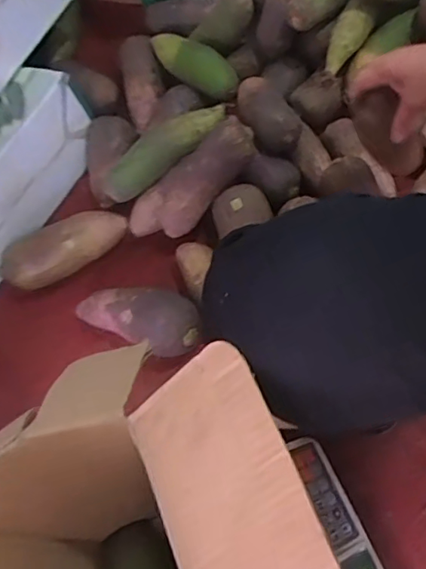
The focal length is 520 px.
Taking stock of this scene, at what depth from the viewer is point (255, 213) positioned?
0.714m

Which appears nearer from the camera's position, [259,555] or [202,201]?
[259,555]

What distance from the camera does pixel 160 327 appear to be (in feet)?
2.222

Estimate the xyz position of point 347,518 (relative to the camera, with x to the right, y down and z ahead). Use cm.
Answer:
(15.7, 26.6, 57.4)

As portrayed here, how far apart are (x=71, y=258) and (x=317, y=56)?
1.633 ft

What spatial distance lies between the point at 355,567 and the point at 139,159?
0.589 meters

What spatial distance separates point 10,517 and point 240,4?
0.757m

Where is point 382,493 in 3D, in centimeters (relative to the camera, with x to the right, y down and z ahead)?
(20.8, 25.2, 60.0)

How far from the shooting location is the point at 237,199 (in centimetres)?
71.6

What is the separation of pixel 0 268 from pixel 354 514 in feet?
1.876

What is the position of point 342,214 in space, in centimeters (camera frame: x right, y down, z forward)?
(8.0, -4.2, 30.3)

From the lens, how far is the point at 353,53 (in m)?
0.775

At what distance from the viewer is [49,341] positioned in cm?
83.2

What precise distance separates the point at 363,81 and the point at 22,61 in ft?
1.967

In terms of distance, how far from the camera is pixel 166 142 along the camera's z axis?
77.2cm

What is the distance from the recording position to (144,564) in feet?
1.673

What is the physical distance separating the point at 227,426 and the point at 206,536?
55mm

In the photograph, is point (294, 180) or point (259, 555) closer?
point (259, 555)

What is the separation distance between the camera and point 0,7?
840 millimetres

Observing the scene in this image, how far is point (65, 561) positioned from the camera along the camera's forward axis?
0.461m
